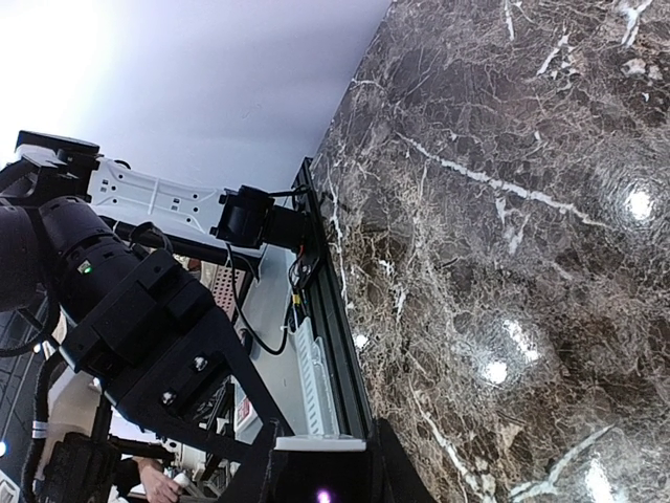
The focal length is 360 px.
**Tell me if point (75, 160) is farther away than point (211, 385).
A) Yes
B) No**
A

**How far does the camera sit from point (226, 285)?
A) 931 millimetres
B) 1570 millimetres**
A

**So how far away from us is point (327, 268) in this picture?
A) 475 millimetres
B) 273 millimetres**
A

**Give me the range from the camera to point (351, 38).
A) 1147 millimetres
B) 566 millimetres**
B

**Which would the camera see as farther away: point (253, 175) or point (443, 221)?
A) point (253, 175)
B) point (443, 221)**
A

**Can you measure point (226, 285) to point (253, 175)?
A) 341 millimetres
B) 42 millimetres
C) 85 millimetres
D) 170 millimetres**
A

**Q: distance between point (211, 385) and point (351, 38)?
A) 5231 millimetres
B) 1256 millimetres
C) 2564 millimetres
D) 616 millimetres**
D

